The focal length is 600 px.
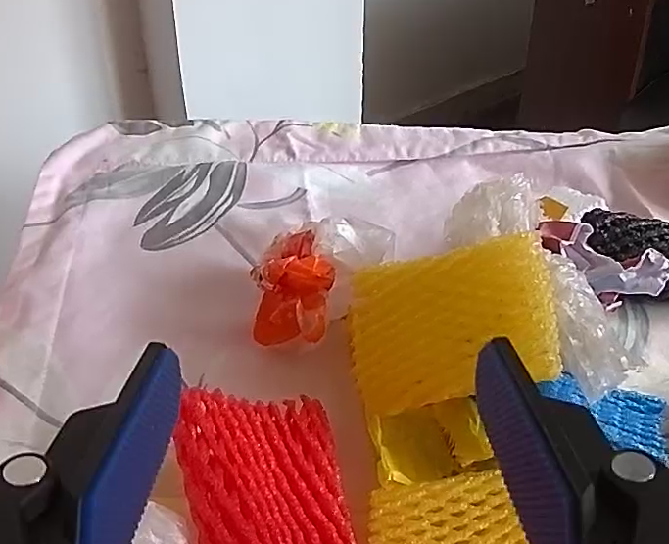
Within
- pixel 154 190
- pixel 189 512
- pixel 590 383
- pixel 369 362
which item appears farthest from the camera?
pixel 154 190

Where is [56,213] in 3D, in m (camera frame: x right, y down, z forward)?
(-0.169, -0.032, 0.339)

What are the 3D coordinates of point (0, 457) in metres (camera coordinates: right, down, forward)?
(-0.134, 0.079, 0.211)

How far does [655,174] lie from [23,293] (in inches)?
15.41

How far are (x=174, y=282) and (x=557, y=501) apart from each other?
10.02 inches

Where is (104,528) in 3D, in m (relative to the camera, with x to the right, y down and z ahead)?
(-0.033, 0.038, 0.078)

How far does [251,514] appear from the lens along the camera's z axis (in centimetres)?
17.6

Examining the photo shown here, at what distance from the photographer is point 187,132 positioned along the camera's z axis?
38.5cm

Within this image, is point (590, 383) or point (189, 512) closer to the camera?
point (189, 512)

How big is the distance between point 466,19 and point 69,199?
44.83 inches

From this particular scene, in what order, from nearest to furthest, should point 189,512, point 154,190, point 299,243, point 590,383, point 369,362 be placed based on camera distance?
point 189,512, point 590,383, point 369,362, point 299,243, point 154,190

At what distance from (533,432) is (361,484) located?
0.468 feet

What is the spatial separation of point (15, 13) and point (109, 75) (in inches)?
5.89

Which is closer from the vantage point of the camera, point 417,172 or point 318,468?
point 318,468

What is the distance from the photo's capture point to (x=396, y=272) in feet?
0.753

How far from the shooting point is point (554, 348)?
0.193 m

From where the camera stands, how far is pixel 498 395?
4.33 inches

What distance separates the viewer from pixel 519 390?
0.332 ft

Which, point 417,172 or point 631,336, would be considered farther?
point 417,172

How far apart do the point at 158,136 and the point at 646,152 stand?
333 millimetres

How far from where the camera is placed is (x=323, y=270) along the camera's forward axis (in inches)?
10.13

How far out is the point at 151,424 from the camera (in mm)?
103

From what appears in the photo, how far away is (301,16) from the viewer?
2.221ft
